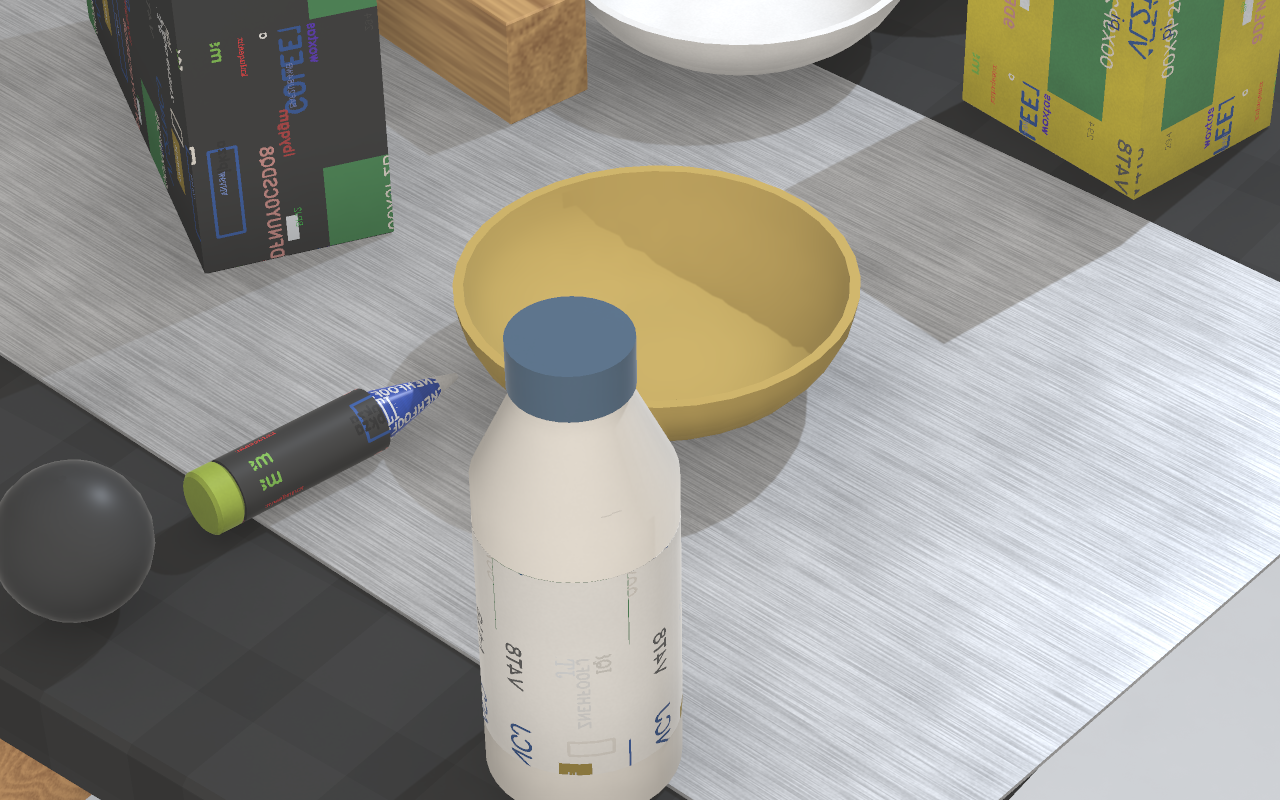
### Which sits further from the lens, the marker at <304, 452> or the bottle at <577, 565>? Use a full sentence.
In this photo, of the bottle at <577, 565> and the marker at <304, 452>, the more distant one is the marker.

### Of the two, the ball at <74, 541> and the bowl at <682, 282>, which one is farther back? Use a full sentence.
Between the ball at <74, 541> and the bowl at <682, 282>, the one lying at greater depth is the bowl.

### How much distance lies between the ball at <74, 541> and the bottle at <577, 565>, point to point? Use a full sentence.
A string stretched from the ball at <74, 541> to the bottle at <577, 565> would measure 0.154 meters.

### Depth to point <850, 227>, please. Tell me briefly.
The depth at point <850, 227> is 0.974 meters.

